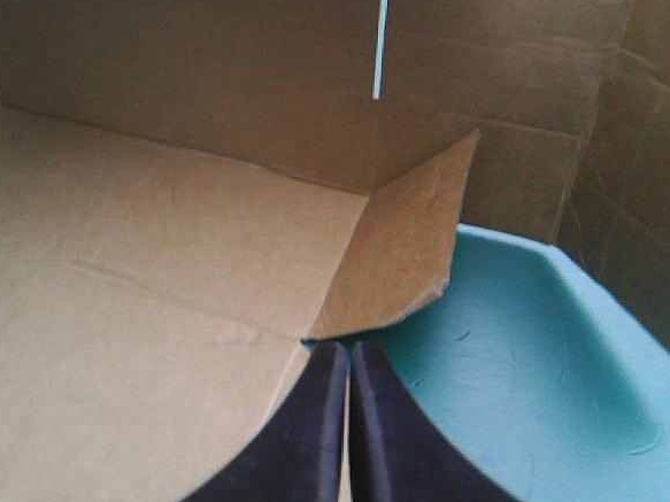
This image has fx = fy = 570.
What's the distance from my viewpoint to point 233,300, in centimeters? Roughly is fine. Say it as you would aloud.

twenty-nine centimetres

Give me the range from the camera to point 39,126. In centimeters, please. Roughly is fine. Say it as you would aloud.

thirty-eight centimetres

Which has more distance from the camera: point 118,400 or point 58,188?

point 58,188

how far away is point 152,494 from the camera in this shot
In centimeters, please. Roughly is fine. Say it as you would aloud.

twenty-four centimetres

